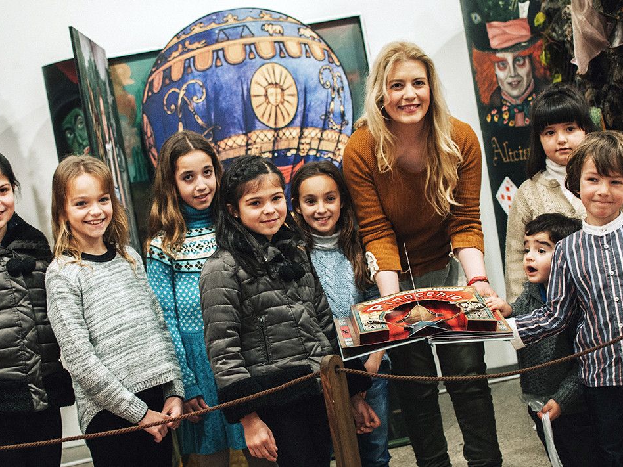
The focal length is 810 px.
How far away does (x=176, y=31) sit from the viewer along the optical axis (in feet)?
15.1

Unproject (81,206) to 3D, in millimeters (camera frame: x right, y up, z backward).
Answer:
(-856, 100, -2991)

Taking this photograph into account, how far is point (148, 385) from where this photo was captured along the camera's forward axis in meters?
2.94

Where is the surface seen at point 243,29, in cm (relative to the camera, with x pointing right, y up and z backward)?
(-34, 103, -409)

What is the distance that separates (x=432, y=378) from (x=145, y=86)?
7.88ft

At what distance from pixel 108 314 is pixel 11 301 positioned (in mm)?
390

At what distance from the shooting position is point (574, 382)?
298 cm

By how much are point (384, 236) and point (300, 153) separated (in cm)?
101

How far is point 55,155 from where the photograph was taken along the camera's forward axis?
4.60m

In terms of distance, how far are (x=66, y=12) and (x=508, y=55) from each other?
8.23ft

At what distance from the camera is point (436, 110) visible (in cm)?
322

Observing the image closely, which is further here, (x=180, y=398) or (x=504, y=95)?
(x=504, y=95)

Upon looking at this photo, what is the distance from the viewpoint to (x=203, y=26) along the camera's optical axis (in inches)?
163

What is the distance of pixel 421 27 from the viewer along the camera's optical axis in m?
4.69

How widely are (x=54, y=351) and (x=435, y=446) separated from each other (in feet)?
5.10

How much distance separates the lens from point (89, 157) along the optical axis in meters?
3.12

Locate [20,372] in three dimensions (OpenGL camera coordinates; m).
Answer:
(-1.08, -0.51, -2.97)

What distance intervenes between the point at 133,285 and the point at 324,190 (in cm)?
84

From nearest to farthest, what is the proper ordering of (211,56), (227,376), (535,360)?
1. (227,376)
2. (535,360)
3. (211,56)

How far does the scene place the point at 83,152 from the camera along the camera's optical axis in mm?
4507

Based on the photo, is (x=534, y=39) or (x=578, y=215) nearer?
(x=578, y=215)

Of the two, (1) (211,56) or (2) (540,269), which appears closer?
(2) (540,269)

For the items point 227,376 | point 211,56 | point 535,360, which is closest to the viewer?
point 227,376
